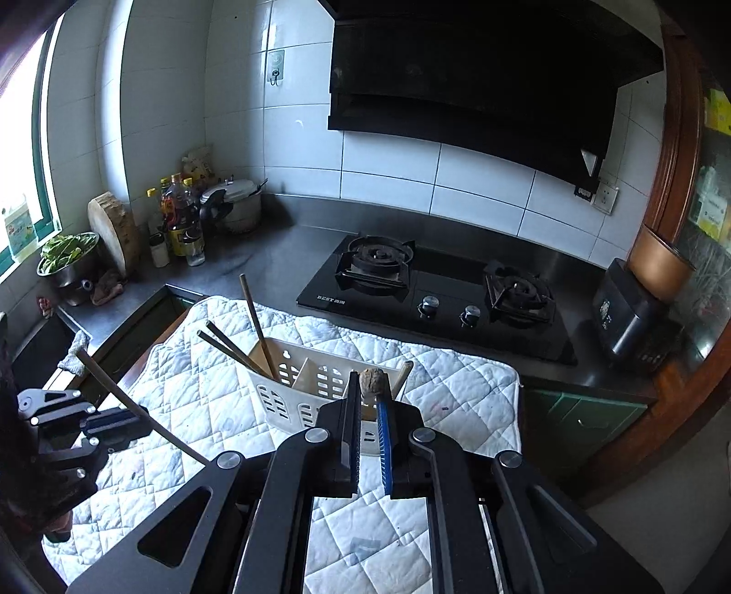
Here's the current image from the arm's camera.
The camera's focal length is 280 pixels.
**Question:** What's the range from the camera to pixel (379, 257)?
[1] 18.1 centimeters
[2] 79.0 centimeters
[3] 8.7 centimeters
[4] 37.8 centimeters
**Answer:** [2] 79.0 centimeters

**Question:** What's the range from the camera to pixel (578, 179)?
[1] 62.2 centimeters
[2] 28.3 centimeters
**Answer:** [1] 62.2 centimeters

**Question:** What's the range from the camera to pixel (521, 102)?
[1] 106.7 centimeters
[2] 53.5 centimeters
**Answer:** [2] 53.5 centimeters

**Question:** What's the range from the camera to pixel (246, 349)?
[1] 208.9 centimeters
[2] 104.0 centimeters
[3] 25.8 centimeters
[4] 51.8 centimeters
**Answer:** [4] 51.8 centimeters

**Question:** What's the range from the camera to pixel (309, 98)?
[1] 76.1 centimeters
[2] 43.3 centimeters
[3] 133.6 centimeters
**Answer:** [1] 76.1 centimeters

